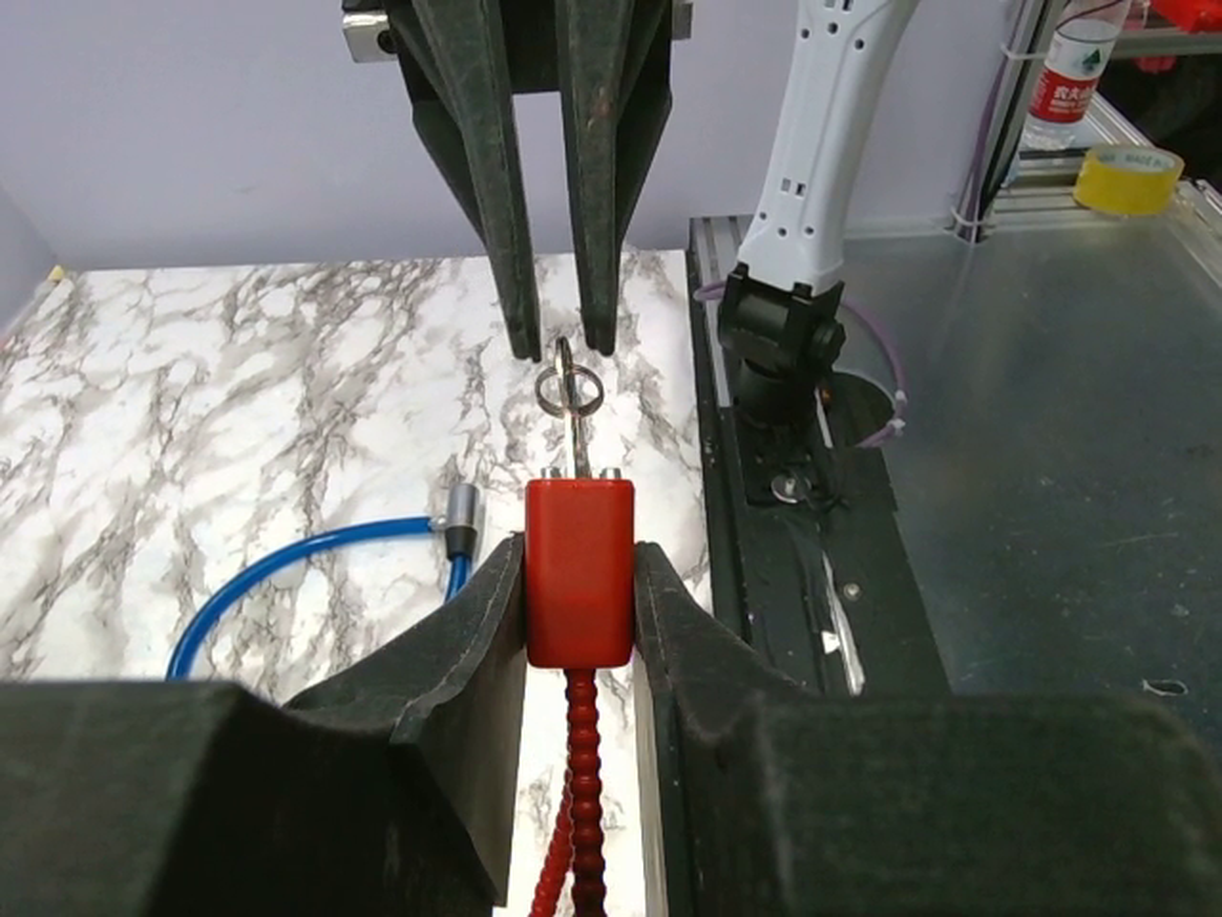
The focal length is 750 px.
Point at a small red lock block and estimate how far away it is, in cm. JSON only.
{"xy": [579, 516], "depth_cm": 12.0}
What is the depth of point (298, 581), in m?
0.557
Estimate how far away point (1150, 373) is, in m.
0.658
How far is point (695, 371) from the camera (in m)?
0.692
